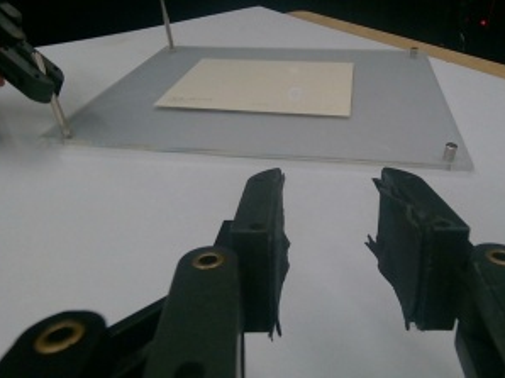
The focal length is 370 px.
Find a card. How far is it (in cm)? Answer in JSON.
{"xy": [268, 88], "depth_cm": 37.9}
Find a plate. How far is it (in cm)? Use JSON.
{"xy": [399, 131], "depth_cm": 30.8}
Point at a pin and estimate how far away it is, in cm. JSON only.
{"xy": [61, 116], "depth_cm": 29.8}
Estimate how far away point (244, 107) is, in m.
0.34
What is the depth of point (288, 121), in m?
0.32
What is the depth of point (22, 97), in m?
0.37
